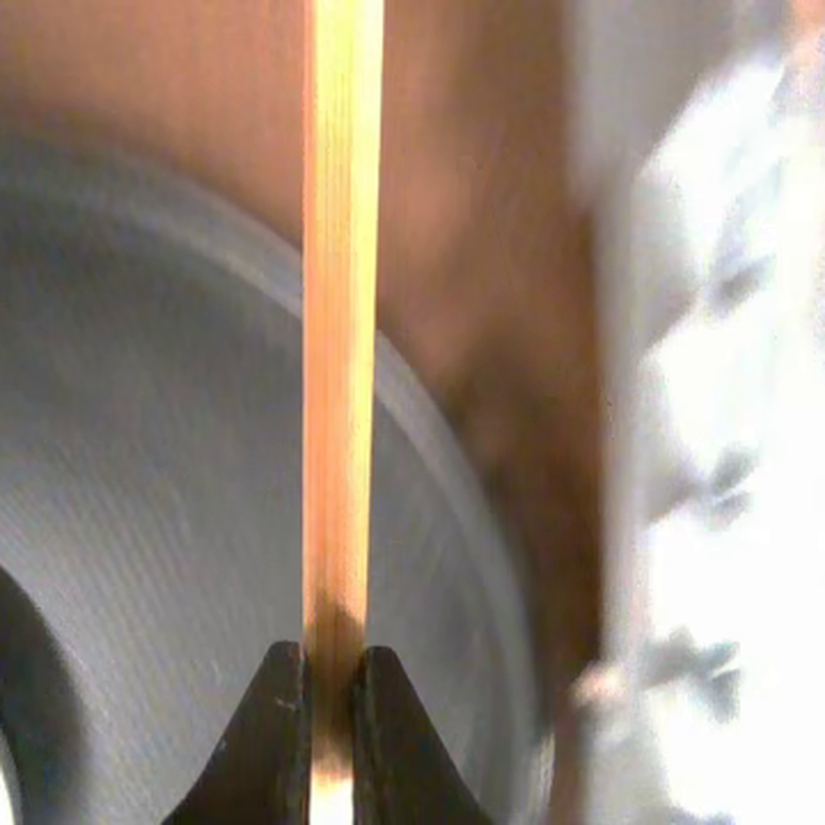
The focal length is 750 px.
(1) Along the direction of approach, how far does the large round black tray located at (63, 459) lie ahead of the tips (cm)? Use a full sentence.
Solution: Ignoring sideways offset, the large round black tray located at (63, 459) is ahead of the fingertips along the gripper's axis by 12.2 cm.
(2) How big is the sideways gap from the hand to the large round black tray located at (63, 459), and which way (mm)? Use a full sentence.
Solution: Centering the tool tip on the large round black tray located at (63, 459) calls for a sideways translation of 80 mm to the left.
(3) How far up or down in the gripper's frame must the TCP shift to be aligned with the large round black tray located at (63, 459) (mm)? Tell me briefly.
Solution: Move 34 mm down.
